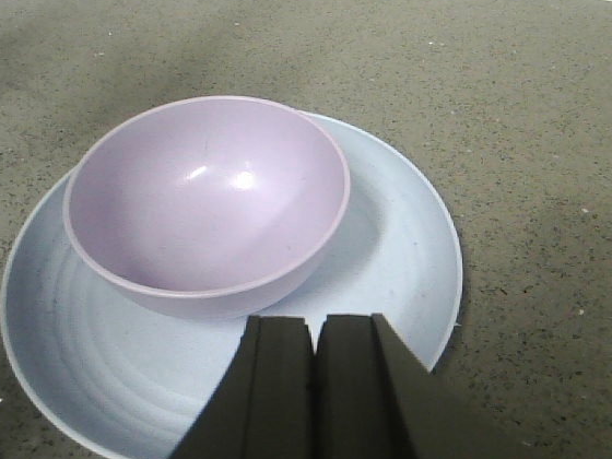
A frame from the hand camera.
Question: The spot at pixel 266,46 is how far from the camera, in cm? Round it. Tell me briefly.
Answer: 45 centimeters, roughly.

Question: How much distance lies between the spot at pixel 427,443 and the spot at pixel 266,46, point to point, in cm? Round it. Tell me briefly.
Answer: Close to 42 centimeters.

Question: Of the spot at pixel 7,424 and the spot at pixel 189,213, which has the smaller depth? Answer in a sentence.
Answer: Pretty sure it's the spot at pixel 7,424.

Question: in the picture how much farther away the spot at pixel 73,134 is than the spot at pixel 340,219
Answer in cm. Round it. Answer in a sentence.
Answer: The spot at pixel 73,134 is 14 centimeters farther back.

Question: Give me the range from the camera to the spot at pixel 427,443. Answer in cm. Round it. Answer in a sentence.
Answer: It's roughly 7 centimeters from the lens.

Question: distance camera the spot at pixel 28,379
Answer in cm. Round it. Answer in a sentence.
Answer: The camera is 23 centimeters from the spot at pixel 28,379.

